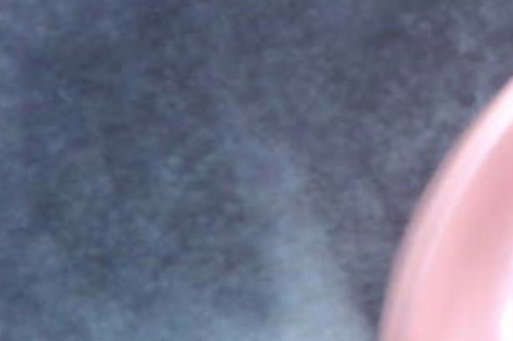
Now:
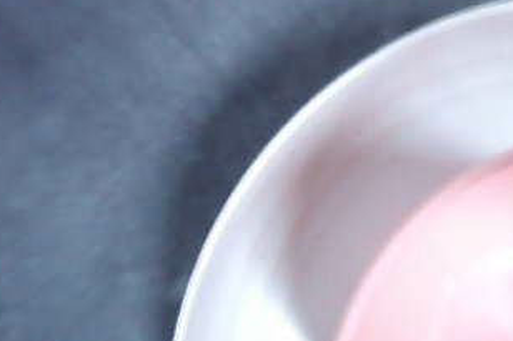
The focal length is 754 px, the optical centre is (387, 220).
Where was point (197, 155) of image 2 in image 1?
out of view
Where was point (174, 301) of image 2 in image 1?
out of view
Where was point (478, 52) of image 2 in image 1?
out of view
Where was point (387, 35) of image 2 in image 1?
out of view
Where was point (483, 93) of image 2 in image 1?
out of view
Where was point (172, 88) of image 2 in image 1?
out of view
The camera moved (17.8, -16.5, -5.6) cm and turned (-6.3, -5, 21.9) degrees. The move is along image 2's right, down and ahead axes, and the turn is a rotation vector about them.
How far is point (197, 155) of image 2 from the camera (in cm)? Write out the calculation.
Same point in image 1: out of view, so can't triangulate
Estimated depth ≈ 19.7 cm
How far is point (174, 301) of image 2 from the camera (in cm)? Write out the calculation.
Same point in image 1: out of view, so can't triangulate
Estimated depth ≈ 20.2 cm
